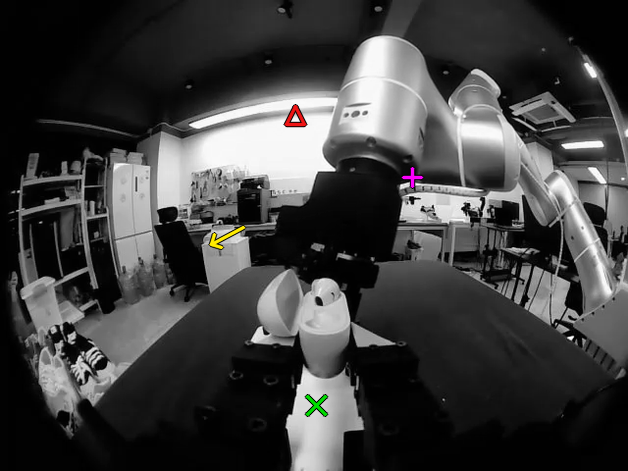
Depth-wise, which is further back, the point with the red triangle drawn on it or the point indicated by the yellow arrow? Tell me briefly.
The point with the red triangle drawn on it is farther.
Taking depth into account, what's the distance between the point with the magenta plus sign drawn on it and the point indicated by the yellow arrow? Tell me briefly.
The distance is about 2.189 m.
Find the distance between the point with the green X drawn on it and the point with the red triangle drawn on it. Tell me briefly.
I get 3.543 m.
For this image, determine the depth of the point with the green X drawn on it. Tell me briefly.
Looks like 0.159 m.
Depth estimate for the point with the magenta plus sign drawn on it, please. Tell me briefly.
Maybe 0.174 m.
